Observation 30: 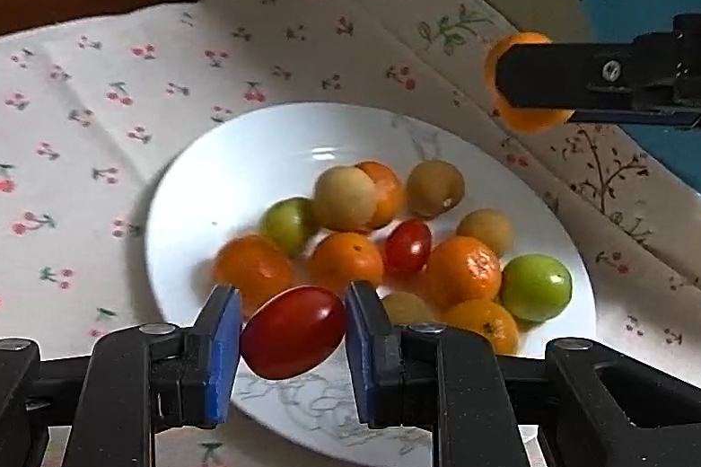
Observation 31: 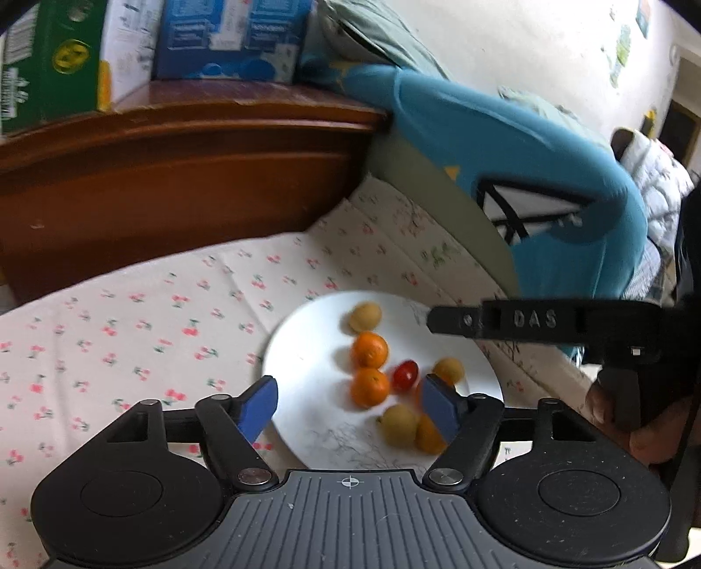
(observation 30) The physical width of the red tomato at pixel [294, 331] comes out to 1.8 cm.
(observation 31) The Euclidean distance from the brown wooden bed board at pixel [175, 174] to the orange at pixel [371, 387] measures 26.6 cm.
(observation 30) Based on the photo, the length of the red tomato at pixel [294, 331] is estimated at 2.6 cm.
